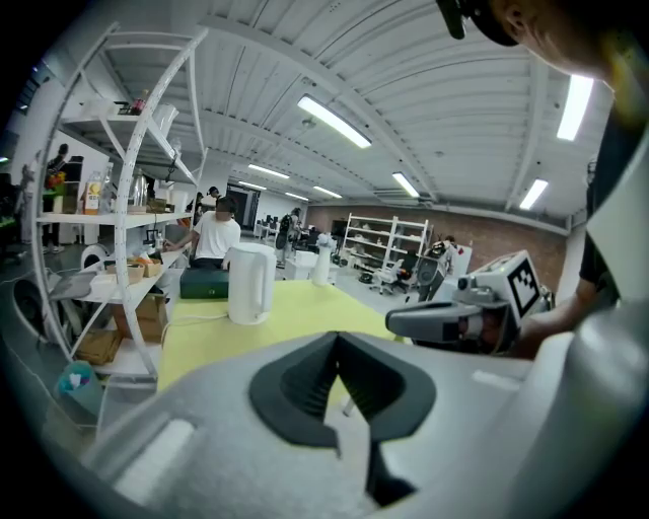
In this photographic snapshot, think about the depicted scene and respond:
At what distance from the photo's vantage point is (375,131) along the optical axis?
181.1cm

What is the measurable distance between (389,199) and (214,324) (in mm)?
5130

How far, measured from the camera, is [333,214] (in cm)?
593.5

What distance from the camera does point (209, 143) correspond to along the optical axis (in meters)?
2.877

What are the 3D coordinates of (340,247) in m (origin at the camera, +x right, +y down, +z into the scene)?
(0.345, -0.318, 5.507)

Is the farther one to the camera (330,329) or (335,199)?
(335,199)

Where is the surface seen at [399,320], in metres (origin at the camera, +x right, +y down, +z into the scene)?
(0.074, 0.070, 0.151)

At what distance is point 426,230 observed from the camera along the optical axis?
3.736 meters

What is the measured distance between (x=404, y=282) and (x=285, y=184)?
16.639ft

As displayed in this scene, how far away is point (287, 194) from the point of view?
534.2 centimetres

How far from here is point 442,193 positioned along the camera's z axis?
11.468 feet

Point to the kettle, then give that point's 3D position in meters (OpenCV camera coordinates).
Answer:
(251, 284), at (-0.226, 0.080, 0.409)

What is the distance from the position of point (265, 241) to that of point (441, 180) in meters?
5.566

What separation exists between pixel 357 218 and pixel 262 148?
3.688 meters

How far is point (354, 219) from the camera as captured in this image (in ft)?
17.925

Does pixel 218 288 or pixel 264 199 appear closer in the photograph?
pixel 218 288

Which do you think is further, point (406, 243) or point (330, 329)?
point (406, 243)

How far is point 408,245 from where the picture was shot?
4.434 metres
